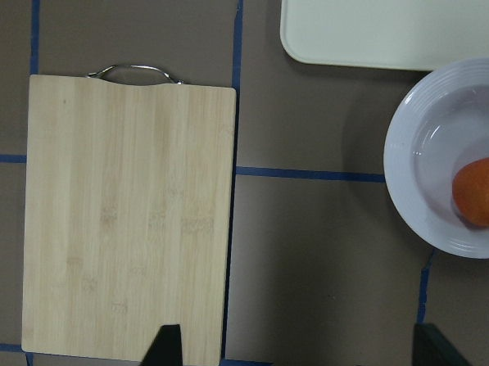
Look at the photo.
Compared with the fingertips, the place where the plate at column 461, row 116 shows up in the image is higher.
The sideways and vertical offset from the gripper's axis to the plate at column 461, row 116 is 21.9 centimetres right and 12.2 centimetres up.
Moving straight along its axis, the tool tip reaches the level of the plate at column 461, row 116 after 29.7 centimetres.
